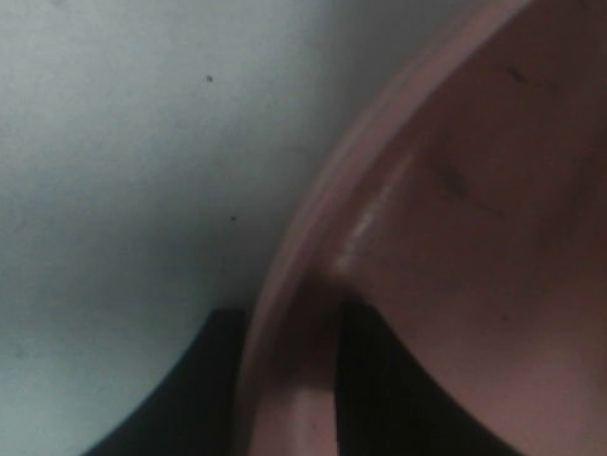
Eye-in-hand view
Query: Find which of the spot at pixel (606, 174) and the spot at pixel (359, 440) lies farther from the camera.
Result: the spot at pixel (606, 174)
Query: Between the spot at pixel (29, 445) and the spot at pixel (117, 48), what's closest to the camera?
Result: the spot at pixel (117, 48)
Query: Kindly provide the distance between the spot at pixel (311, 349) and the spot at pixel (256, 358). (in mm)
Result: 11 millimetres
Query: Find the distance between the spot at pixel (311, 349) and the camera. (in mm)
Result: 118 millimetres
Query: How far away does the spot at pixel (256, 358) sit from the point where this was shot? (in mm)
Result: 113 millimetres
